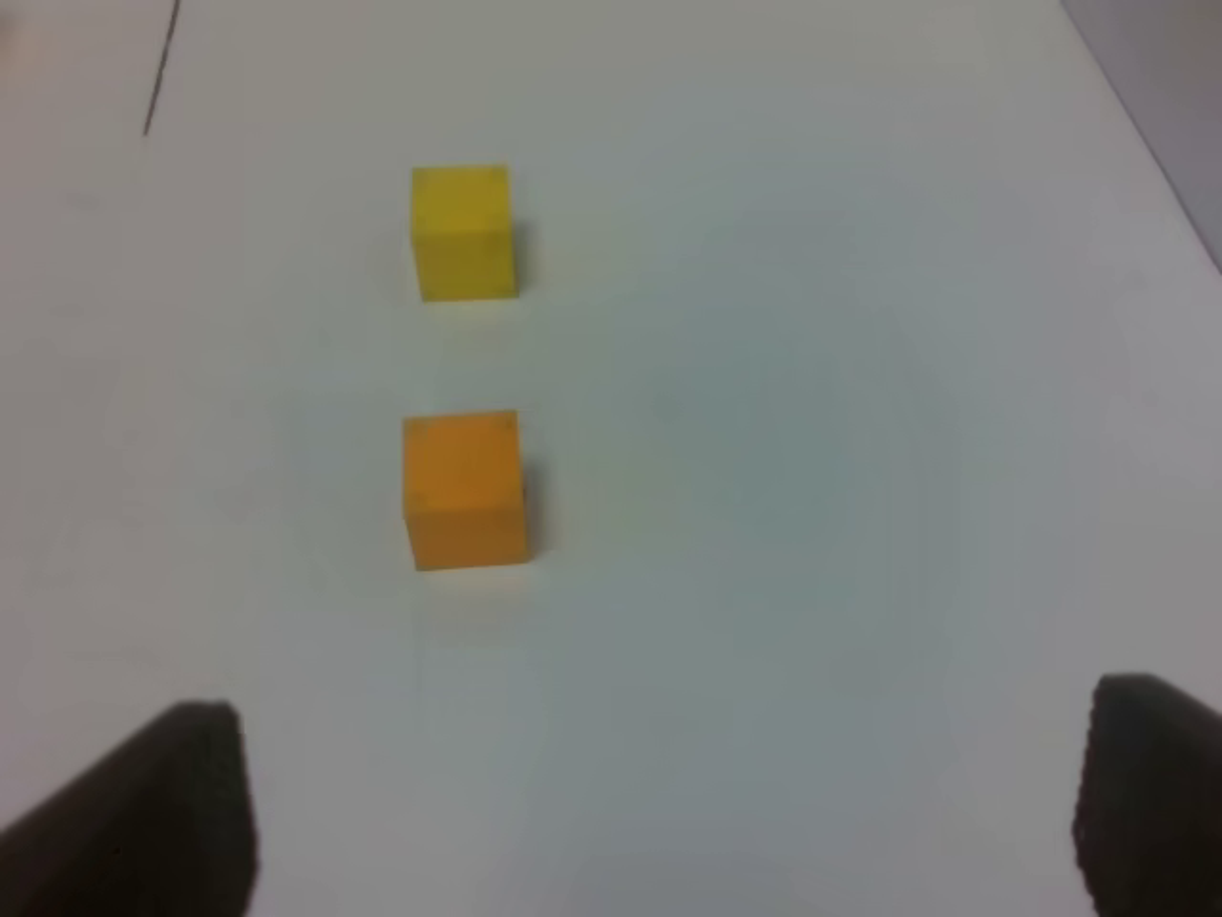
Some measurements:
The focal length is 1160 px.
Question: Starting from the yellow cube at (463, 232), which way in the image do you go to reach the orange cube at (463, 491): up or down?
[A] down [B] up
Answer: A

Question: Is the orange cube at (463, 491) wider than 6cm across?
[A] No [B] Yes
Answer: A

